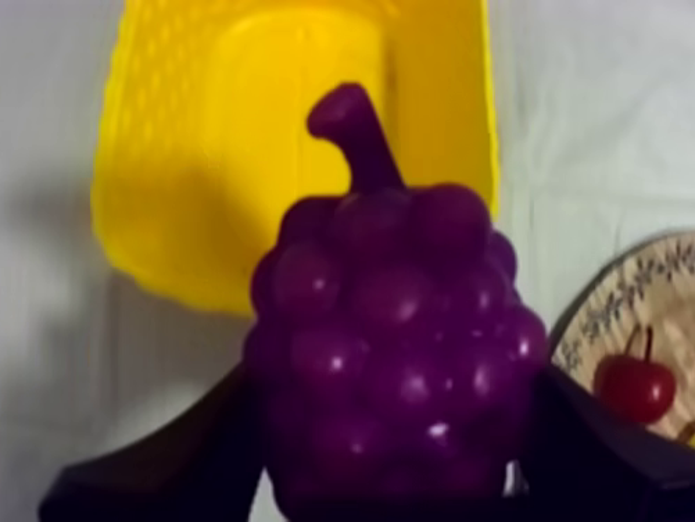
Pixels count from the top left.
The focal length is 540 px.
What's the distance to point (545, 53) from the camera position in cm?
37.4 centimeters.

Find the basket. Give the pixel, then the depth in cm.
(289, 124), 35.4 centimeters

